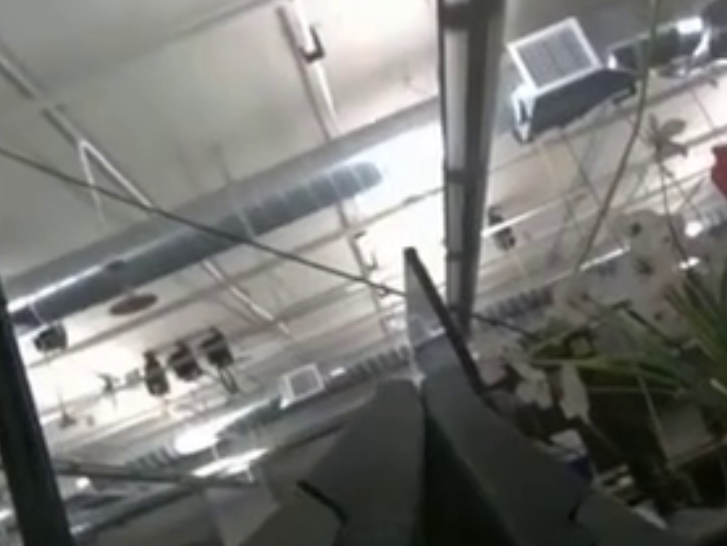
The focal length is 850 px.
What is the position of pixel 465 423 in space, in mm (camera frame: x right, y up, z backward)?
(11, -16, -91)

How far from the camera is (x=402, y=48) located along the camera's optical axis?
3893mm

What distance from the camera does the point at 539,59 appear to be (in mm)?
4071

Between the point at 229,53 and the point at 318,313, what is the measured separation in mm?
2307

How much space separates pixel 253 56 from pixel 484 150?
1.03m

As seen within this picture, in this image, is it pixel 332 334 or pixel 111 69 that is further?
pixel 332 334

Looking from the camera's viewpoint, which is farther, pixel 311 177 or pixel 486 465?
pixel 311 177

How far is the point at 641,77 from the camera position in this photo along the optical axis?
435.8 centimetres

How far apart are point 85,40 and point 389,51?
1.40 meters

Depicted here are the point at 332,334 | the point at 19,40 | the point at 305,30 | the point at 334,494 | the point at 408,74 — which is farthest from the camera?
the point at 332,334

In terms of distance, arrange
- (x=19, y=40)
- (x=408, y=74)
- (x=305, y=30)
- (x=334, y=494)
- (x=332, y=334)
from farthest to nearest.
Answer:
(x=332, y=334), (x=408, y=74), (x=305, y=30), (x=19, y=40), (x=334, y=494)

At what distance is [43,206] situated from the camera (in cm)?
381.5

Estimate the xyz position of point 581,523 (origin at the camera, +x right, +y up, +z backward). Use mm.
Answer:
(17, -20, -68)

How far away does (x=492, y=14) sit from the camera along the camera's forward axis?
7.991 feet

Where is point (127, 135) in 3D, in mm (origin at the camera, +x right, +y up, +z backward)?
(-1027, 598, -3649)

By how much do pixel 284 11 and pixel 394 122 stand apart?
1000 millimetres

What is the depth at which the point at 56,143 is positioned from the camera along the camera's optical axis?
137.33 inches

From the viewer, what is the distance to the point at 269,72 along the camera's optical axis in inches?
144.72

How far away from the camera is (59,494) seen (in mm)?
817

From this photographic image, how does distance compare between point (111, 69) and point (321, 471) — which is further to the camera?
point (111, 69)

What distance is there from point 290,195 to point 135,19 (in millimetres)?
1286

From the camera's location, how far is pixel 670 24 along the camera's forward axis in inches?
168.82
